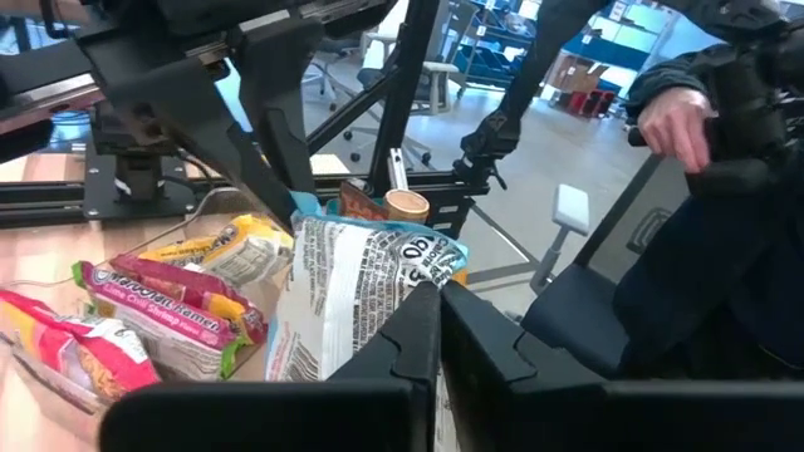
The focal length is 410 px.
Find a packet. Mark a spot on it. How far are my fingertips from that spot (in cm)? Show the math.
Where the fingertips would meet: at (442, 301), depth ≈ 11.0 cm
Packet: at (191, 340), depth ≈ 29.6 cm
Forward = object depth - fingertip depth = 29.6 - 11.0 = 18.6 cm
Right of the fingertips ≈ -16.6 cm
Down from the fingertips ≈ 6.2 cm
Straight-line distance = sqrt(forward^2 + right^2 + down^2) = sqrt(18.6^2 + (-16.6)^2 + 6.2^2) = 25.7 cm
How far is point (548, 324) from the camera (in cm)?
103.8
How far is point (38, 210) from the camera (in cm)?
48.5
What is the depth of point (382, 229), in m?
0.127
